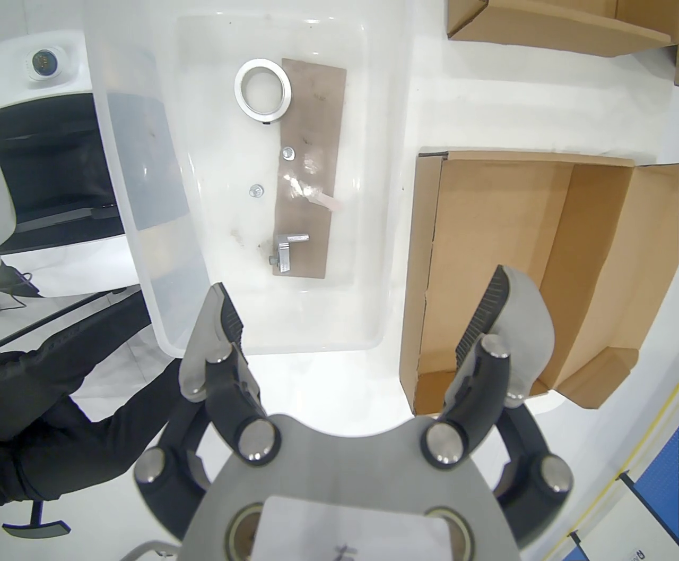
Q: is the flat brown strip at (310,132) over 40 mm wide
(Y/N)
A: Y
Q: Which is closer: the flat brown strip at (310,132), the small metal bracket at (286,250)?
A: flat brown strip
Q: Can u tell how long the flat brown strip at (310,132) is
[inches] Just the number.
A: 8.5
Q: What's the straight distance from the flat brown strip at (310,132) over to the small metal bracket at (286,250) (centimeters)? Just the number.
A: 12.5
